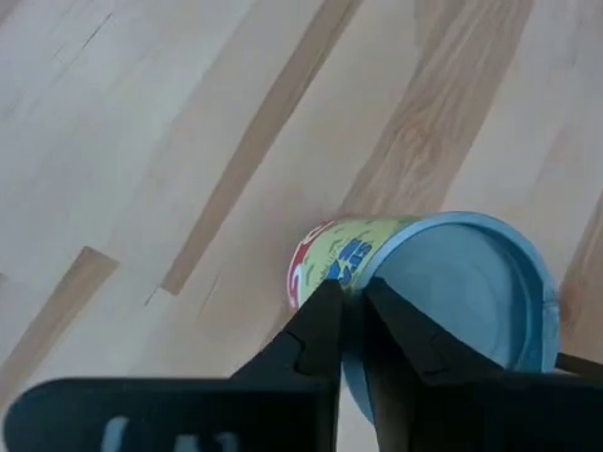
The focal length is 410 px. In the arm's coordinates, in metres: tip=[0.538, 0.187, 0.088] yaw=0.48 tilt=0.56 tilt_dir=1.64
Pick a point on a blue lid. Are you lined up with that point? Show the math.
Blue lid: at (457, 263)
Where the gripper would land: (346, 299)
Error right in the image ≈ 0.027 m
Error up in the image ≈ 0.009 m
Image right, in the arm's axes = (cos(yaw), sin(yaw)) = (cos(0.48), sin(0.48)) = (0.887, 0.462)
Image up, in the arm's axes = (-sin(yaw), cos(yaw)) = (-0.462, 0.887)
Move = error right × image right + error up × image up = 0.027 × (0.887, 0.462) + 0.009 × (-0.462, 0.887) = (0.020, 0.020) m
New position = tip + move = (0.538, 0.187) + (0.020, 0.020) = (0.558, 0.207) m
Length of the move = √(0.020² + 0.020²) = 0.028 m
Lined up (within 0.02 m)? 0.028 ≥ 0.02, so no
